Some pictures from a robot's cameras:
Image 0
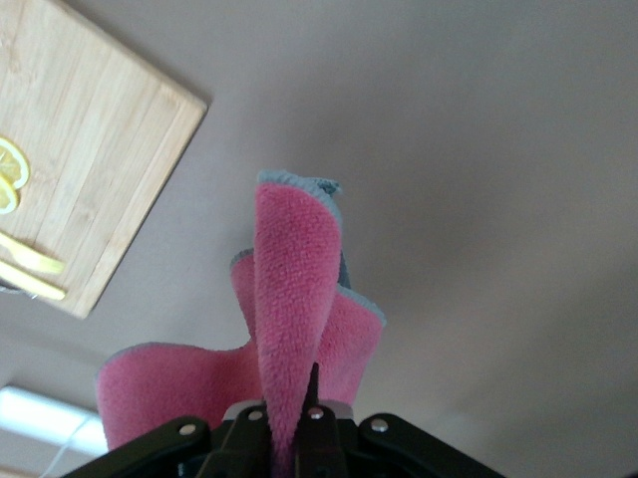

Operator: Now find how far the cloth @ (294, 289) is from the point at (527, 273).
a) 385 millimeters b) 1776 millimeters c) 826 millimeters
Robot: a
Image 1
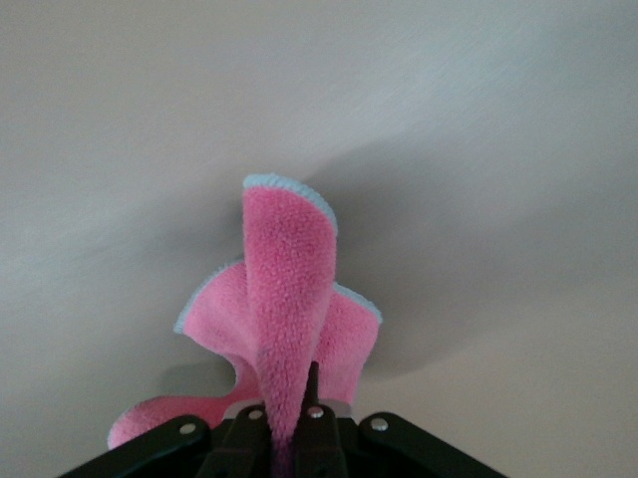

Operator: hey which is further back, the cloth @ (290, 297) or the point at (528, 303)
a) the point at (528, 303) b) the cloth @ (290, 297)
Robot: a
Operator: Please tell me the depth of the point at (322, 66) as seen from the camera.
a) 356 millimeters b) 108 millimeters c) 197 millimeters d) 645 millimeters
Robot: c
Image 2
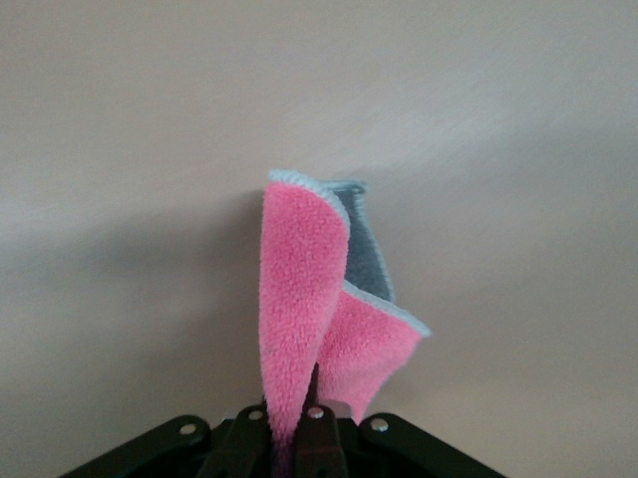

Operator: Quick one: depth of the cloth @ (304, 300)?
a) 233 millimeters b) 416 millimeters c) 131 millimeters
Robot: c
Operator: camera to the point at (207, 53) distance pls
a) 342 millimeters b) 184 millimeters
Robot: b
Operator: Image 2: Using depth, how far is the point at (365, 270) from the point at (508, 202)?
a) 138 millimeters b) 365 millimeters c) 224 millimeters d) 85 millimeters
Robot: d
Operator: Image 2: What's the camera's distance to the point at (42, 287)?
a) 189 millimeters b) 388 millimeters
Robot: a
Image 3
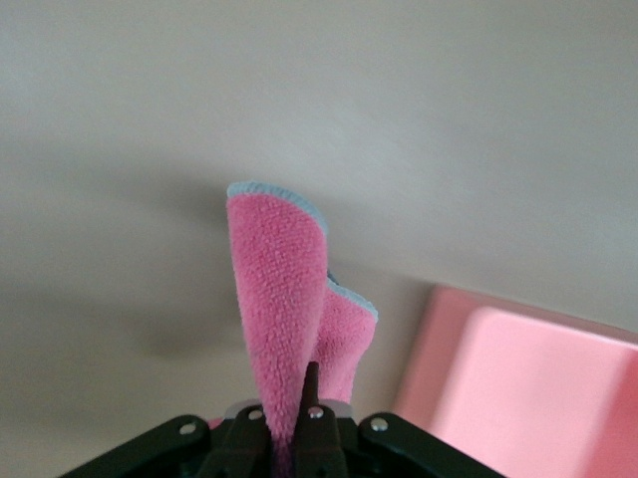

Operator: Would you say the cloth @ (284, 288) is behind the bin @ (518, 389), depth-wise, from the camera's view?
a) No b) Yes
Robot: a
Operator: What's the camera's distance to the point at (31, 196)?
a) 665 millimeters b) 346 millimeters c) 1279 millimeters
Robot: b
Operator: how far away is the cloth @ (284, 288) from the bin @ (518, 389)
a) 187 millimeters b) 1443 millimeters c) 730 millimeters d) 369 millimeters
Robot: d
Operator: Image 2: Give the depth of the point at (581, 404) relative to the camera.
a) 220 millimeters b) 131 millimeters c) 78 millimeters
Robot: a
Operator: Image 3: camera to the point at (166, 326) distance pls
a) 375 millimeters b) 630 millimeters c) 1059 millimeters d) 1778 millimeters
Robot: a
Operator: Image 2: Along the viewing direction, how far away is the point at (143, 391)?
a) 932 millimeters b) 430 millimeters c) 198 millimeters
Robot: c
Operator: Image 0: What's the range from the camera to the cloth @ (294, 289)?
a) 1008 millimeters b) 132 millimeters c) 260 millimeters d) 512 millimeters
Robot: b
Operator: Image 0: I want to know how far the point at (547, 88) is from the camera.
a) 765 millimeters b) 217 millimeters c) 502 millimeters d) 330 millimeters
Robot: d
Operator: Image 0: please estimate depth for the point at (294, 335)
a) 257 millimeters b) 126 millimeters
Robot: b
